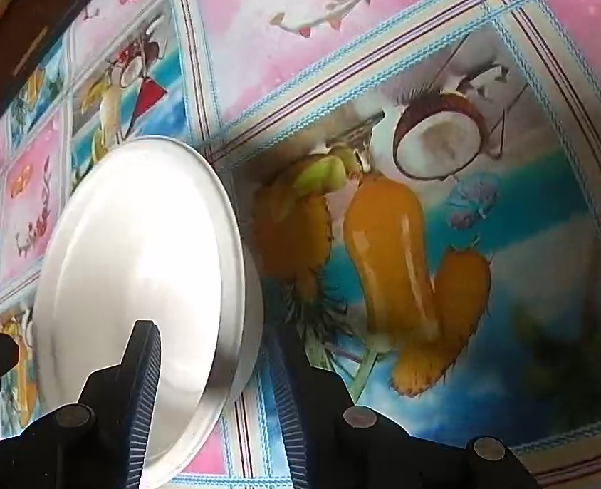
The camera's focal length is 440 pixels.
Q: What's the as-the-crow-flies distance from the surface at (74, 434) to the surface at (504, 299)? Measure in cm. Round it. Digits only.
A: 12
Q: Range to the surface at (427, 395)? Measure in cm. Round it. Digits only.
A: 13
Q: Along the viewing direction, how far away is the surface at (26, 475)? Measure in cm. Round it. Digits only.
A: 5
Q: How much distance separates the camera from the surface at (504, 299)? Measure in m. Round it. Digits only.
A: 0.12
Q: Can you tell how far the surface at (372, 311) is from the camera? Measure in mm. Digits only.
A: 145
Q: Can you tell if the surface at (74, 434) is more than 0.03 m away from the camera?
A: yes
